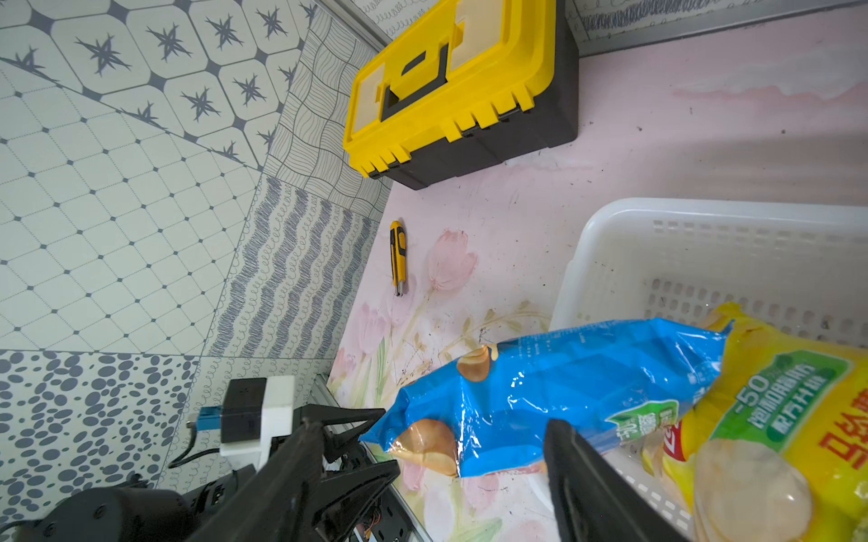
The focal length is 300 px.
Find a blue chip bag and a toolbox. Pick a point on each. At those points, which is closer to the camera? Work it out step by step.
Blue chip bag: at (616, 377), depth ≈ 16.8 cm
Toolbox: at (465, 96), depth ≈ 35.6 cm
Comparison: 16.8 < 35.6
Answer: blue chip bag
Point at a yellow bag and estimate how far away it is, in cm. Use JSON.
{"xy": [764, 458], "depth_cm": 13.8}
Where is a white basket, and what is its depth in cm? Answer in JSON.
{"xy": [667, 258], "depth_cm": 30.8}
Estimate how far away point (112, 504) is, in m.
0.19
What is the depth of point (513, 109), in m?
0.34
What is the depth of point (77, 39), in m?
0.40
